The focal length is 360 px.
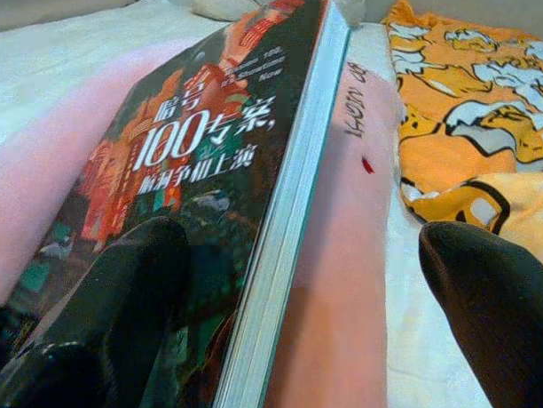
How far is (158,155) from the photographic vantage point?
144mm

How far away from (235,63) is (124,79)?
10.8 cm

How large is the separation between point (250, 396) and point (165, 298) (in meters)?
0.029

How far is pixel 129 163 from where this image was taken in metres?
0.156

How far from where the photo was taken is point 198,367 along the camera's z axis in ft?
0.257

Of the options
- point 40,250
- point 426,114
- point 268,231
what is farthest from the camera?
point 426,114

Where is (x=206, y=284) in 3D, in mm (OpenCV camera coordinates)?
(-16, 20, 90)

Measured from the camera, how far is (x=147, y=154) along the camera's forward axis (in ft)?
0.493

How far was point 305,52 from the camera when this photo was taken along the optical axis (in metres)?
0.118

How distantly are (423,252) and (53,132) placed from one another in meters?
0.191

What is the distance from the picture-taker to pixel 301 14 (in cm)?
13.4

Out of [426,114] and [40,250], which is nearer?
[40,250]

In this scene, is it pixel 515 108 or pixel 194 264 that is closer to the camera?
pixel 194 264

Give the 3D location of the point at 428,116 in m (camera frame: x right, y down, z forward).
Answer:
(0.207, -0.115, 0.467)

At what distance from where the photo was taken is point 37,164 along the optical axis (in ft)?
0.586

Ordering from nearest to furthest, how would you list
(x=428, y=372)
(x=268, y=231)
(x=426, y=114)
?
(x=268, y=231) → (x=428, y=372) → (x=426, y=114)

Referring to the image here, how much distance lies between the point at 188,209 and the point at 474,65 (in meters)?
0.743

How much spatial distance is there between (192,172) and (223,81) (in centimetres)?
4.4

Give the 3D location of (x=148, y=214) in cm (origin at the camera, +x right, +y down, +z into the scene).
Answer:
(-4.3, 0.4, 12.6)

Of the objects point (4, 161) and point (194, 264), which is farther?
point (4, 161)

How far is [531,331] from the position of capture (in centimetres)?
6.1

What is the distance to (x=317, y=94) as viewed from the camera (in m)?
0.110

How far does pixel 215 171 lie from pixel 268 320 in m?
0.052
